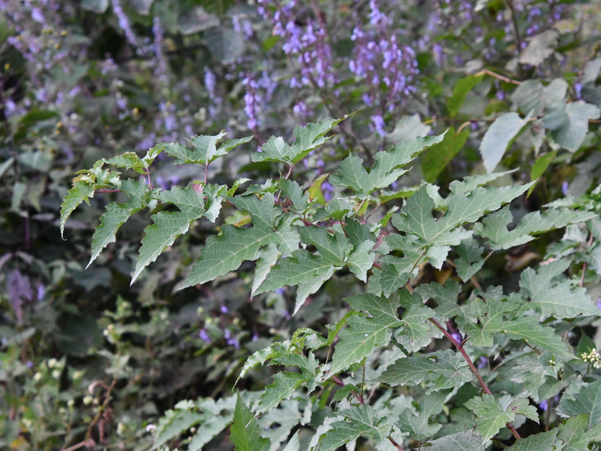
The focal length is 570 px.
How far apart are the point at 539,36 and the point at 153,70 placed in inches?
145

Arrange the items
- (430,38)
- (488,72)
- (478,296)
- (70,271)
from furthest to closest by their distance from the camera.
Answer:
(430,38), (70,271), (488,72), (478,296)

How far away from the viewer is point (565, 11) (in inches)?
133

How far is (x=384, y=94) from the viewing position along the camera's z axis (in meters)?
2.65

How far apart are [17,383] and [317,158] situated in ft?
6.57

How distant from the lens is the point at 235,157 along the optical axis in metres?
3.22

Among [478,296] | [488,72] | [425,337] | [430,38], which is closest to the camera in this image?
[425,337]

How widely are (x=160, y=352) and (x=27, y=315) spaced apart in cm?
82

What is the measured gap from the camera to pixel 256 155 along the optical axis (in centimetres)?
104

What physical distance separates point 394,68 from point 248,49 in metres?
1.64

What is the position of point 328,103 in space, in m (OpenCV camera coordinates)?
(0.12, -0.50, 2.35)

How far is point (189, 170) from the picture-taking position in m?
2.98

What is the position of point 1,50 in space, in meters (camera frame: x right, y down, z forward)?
(-1.80, -1.05, 3.46)

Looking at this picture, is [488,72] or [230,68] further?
[230,68]

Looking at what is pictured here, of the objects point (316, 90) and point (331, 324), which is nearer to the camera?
point (331, 324)

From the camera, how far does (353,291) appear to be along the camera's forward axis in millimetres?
2318

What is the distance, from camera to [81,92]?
158 inches

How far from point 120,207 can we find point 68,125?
2.99 m

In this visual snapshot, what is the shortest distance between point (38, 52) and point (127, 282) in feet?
5.47

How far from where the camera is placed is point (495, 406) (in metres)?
0.93

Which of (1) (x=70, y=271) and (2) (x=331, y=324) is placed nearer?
(2) (x=331, y=324)

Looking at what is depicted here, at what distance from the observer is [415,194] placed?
102cm

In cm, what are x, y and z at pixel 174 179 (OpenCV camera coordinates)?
(-67, -25, 305)
